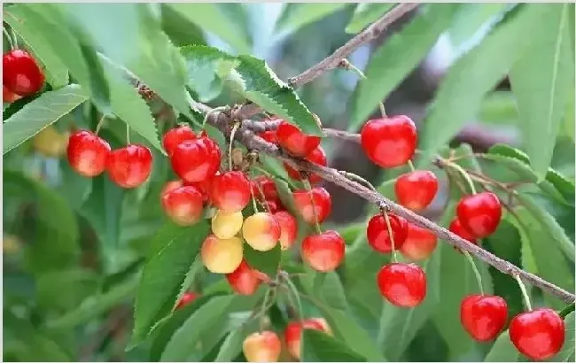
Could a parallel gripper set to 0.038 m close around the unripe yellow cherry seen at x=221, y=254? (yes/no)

yes

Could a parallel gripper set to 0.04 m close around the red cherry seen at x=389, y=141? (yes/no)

yes

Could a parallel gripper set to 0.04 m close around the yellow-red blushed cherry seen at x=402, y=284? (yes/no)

yes

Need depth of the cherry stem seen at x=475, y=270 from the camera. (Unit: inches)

about 19.6 in

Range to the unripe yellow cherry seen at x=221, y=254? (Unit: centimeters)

about 50.2 cm

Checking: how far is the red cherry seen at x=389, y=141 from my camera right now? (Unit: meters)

about 0.485 m

